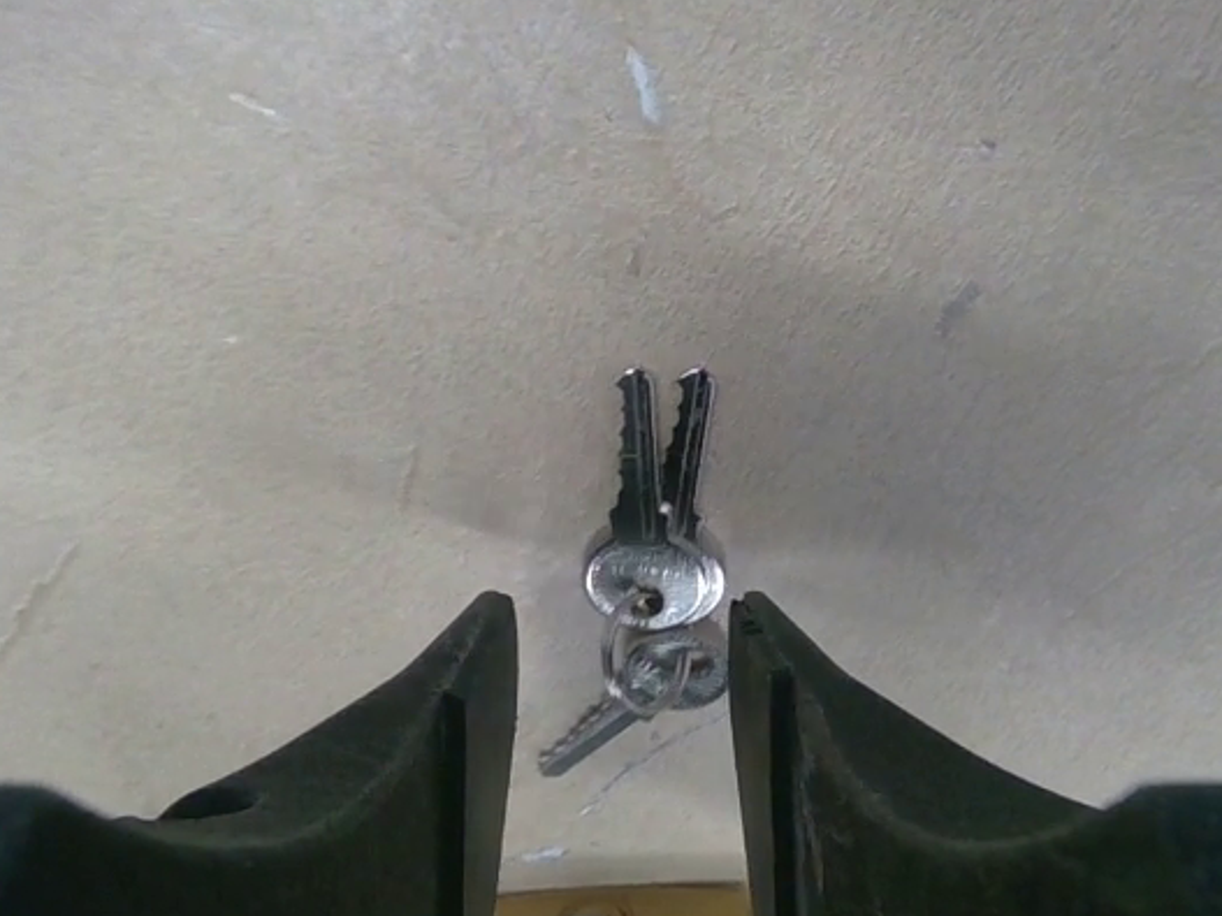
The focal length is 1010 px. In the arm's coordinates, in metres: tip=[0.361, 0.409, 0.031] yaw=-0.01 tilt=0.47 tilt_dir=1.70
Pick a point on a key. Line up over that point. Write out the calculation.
Key: at (652, 555)
Where the gripper would land: (628, 575)
Error right in the picture ≈ 0.004 m
Error up in the picture ≈ 0.003 m
Picture right, in the arm's axes = (cos(yaw), sin(yaw)) = (cos(-0.01), sin(-0.01)) = (1.000, -0.010)
Picture up, in the arm's axes = (-sin(yaw), cos(yaw)) = (0.010, 1.000)
Move = error right × picture right + error up × picture up = 0.004 × (1.000, -0.010) + 0.003 × (0.010, 1.000) = (0.004, 0.003) m
New position = tip + move = (0.361, 0.409) + (0.004, 0.003) = (0.365, 0.412) m
Distance to move = √(0.004² + 0.003²) = 0.005 m
Already lined up (within 0.02 m)? 0.005 < 0.02, so yes
